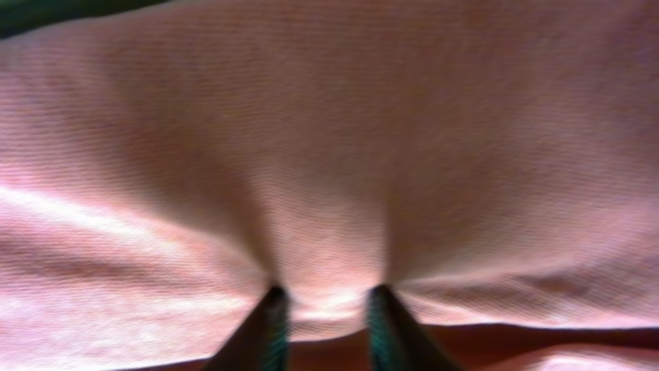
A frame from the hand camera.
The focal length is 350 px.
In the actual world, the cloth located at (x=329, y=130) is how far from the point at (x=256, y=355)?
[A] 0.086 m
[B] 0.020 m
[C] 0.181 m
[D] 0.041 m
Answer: D
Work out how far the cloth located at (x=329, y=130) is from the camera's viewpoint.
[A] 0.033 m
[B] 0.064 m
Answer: B
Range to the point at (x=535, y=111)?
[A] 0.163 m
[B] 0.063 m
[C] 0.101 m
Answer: B
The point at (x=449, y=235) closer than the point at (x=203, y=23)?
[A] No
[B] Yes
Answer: A
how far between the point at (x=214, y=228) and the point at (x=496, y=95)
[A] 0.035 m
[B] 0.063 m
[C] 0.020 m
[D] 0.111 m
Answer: B
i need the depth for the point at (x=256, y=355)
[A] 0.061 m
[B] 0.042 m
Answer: A
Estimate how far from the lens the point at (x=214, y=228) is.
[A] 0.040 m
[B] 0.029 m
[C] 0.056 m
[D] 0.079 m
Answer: D
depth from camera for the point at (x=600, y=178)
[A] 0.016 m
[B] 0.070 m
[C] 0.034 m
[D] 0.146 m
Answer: B
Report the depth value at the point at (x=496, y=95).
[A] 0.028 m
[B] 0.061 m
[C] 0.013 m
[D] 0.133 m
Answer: B
